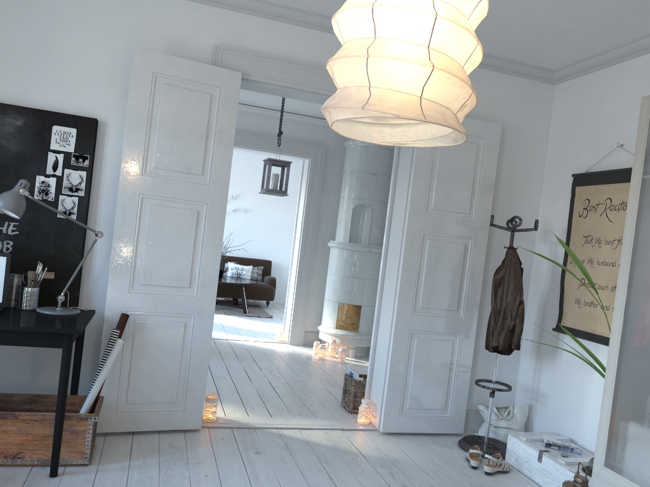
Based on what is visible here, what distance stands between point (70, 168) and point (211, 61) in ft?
3.65

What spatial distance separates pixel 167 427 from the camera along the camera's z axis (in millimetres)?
3579

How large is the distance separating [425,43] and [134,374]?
2.96 m

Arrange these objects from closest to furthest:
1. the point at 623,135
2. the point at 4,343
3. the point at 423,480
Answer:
the point at 4,343 < the point at 423,480 < the point at 623,135

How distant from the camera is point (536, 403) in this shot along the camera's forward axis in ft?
13.7

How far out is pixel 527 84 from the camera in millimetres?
4304

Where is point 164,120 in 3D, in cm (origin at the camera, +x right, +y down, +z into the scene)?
(-98, -82, 343)

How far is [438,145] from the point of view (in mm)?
1319

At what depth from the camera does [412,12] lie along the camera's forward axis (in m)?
1.08

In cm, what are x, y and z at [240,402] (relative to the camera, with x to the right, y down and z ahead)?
(-66, 117, 439)

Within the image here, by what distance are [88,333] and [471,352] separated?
2.67 m

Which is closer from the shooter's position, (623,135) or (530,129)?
(623,135)

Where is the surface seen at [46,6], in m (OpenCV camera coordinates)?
(-1.66, -1.47, 3.34)

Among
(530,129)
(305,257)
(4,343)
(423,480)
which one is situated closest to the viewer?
(4,343)

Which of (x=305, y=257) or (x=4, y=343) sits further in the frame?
(x=305, y=257)

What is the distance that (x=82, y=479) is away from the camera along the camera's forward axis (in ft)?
9.29

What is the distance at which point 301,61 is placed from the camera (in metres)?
3.80

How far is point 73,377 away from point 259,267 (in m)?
7.21

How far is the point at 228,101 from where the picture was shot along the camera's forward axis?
11.8 feet

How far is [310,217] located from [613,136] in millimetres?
3852

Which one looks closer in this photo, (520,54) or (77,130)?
(77,130)

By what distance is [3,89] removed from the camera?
10.8ft

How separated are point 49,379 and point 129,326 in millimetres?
604
